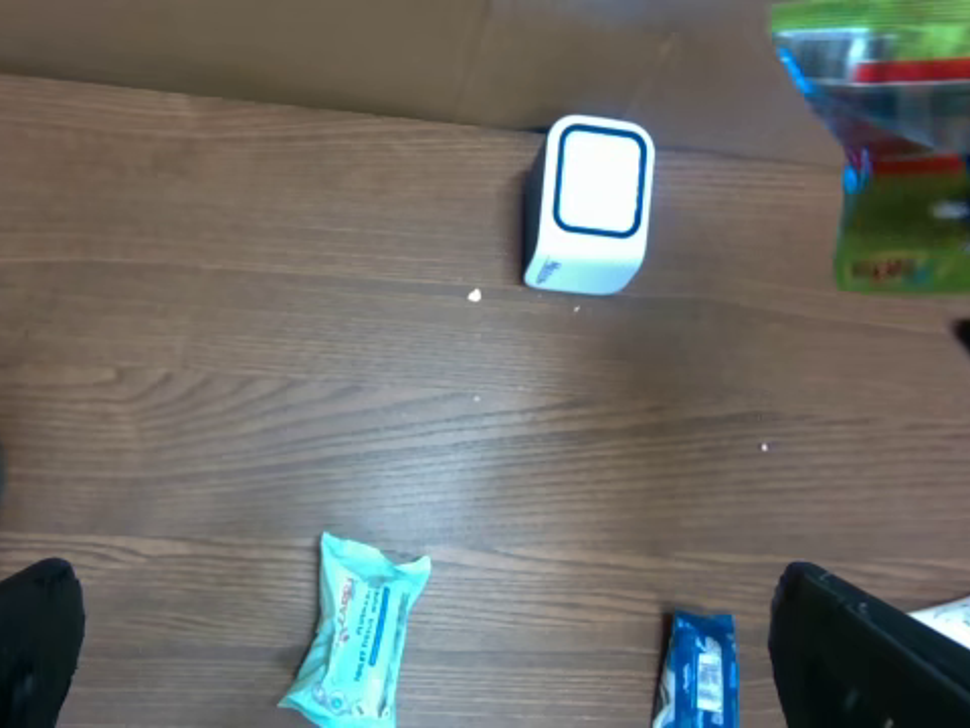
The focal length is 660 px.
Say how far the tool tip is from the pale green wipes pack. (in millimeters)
371 millimetres
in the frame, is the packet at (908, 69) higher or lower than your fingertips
higher
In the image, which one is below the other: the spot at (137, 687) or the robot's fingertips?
the spot at (137, 687)
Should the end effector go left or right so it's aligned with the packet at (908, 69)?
right
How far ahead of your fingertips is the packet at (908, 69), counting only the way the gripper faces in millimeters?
216 millimetres
